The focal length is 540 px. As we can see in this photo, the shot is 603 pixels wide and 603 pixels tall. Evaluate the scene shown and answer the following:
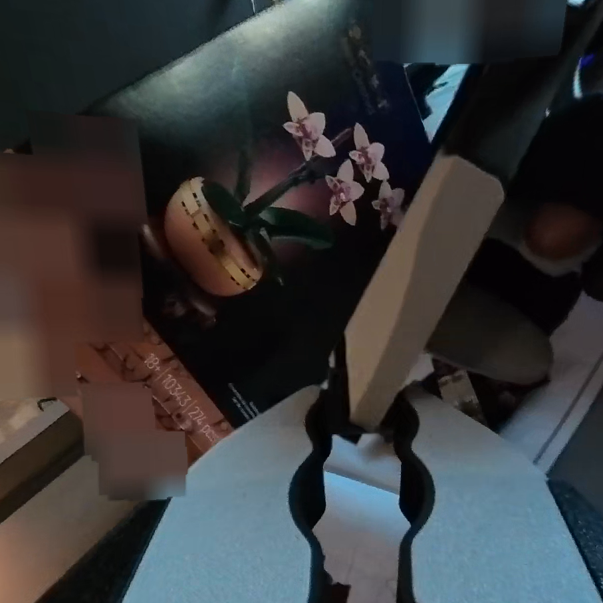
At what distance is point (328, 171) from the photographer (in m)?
0.36

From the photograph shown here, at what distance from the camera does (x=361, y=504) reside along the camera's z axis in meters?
0.23

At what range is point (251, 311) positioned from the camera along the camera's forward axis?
32.7 centimetres

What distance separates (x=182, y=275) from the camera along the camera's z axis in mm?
305

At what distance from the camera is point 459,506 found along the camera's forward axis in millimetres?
81

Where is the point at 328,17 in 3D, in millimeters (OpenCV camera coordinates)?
(20, -154, 356)

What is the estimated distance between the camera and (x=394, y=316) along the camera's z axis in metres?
0.11

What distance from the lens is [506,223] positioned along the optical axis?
0.13 m

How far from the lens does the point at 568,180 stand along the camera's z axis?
118 millimetres

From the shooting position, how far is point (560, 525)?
0.246 ft
